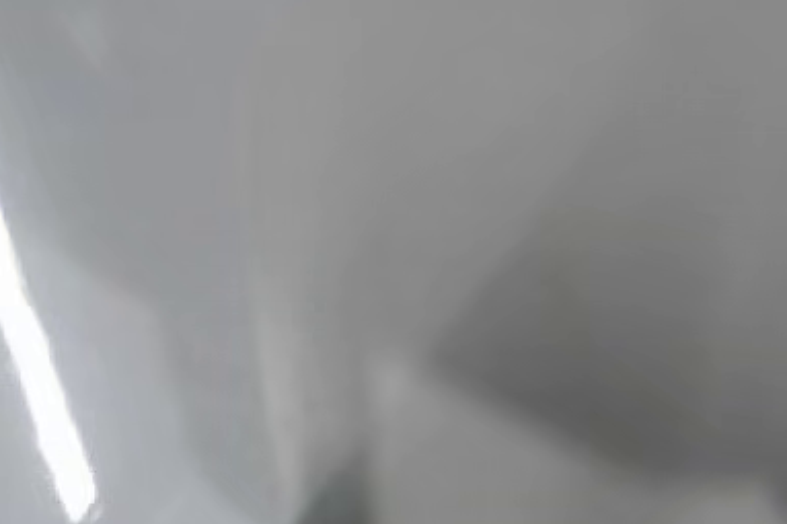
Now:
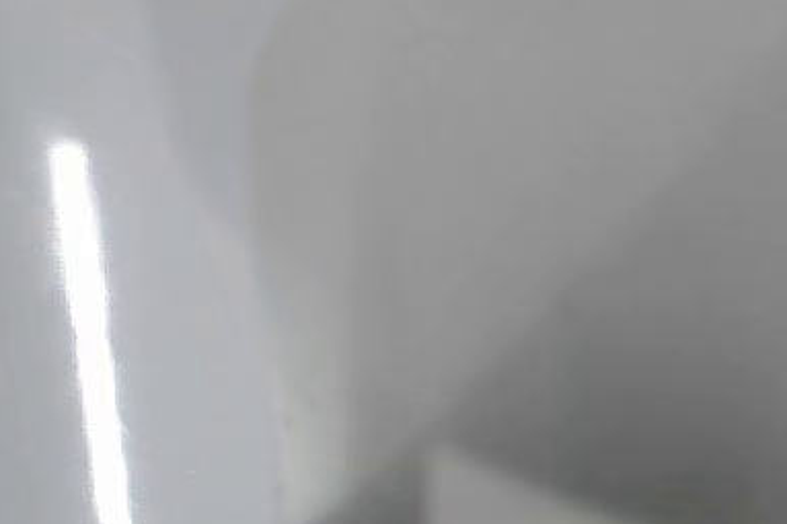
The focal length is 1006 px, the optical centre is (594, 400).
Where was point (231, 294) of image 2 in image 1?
out of view
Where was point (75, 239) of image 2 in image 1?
out of view
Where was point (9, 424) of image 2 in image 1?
out of view
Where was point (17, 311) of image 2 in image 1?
out of view
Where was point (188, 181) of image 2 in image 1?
out of view
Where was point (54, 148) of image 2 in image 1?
out of view
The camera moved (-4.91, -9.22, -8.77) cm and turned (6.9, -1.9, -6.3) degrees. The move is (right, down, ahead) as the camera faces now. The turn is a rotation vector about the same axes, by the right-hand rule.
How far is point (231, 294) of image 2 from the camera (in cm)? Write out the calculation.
Match in image 1: out of view, so can't triangulate
Estimated depth ≈ 21.7 cm
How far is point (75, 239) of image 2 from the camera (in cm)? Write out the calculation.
Match in image 1: out of view, so can't triangulate
Estimated depth ≈ 21.7 cm
